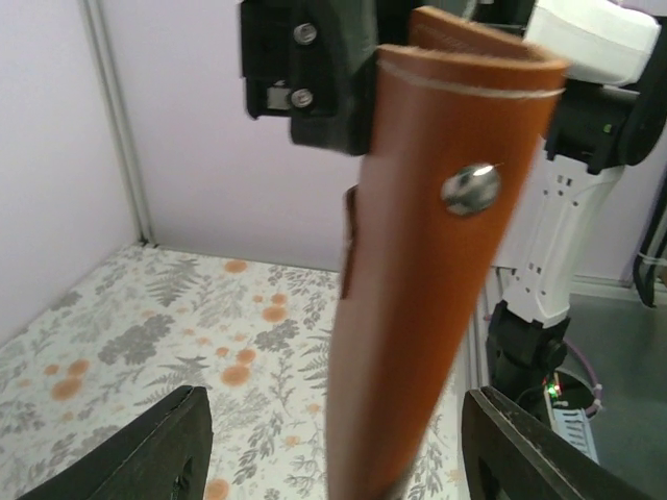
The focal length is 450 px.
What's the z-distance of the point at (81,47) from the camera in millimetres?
786 mm.
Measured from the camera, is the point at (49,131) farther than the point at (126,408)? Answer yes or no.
Yes.
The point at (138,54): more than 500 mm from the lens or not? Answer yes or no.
Yes.
